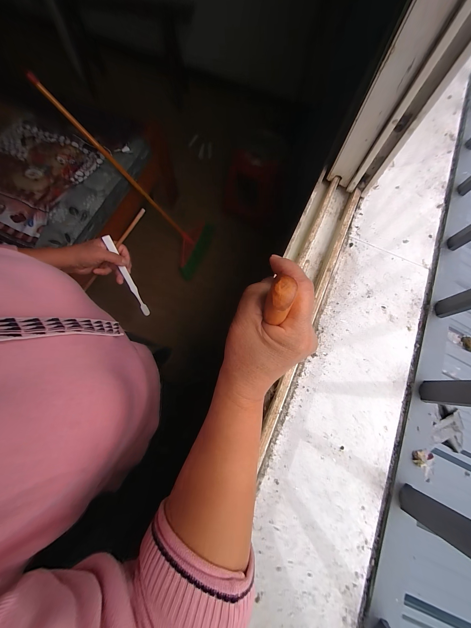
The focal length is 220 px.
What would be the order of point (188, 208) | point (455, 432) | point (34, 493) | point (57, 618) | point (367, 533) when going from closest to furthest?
point (57, 618) < point (34, 493) < point (367, 533) < point (455, 432) < point (188, 208)

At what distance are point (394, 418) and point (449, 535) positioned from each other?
0.375ft

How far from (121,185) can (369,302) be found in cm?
111.0

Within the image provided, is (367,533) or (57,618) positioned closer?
(57,618)

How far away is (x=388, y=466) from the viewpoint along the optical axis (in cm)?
28.4

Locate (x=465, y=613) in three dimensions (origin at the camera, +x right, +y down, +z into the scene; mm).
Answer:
(639, 833, 620)

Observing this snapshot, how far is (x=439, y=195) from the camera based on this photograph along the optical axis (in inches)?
16.82

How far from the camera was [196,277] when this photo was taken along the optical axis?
1516 mm

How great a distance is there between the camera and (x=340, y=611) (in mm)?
241

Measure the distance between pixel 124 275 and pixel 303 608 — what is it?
554 millimetres

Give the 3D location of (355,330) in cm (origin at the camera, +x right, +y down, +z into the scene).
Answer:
(18.1, 2.5, 33.6)

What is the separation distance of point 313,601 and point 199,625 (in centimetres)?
19.8

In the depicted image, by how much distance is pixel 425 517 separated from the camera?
0.774 feet

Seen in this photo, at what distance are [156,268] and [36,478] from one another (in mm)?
1467

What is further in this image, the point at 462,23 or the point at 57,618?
the point at 462,23

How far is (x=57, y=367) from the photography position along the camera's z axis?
0.21 meters

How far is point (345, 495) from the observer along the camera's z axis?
0.27 m

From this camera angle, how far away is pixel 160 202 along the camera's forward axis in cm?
125.8

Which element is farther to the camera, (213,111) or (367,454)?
(213,111)

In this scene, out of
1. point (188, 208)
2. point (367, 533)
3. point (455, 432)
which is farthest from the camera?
point (188, 208)

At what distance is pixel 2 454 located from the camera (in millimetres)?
150

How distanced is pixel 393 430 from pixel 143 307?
1.664 feet

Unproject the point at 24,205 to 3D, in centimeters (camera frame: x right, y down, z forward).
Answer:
(-86.3, -44.4, 91.3)
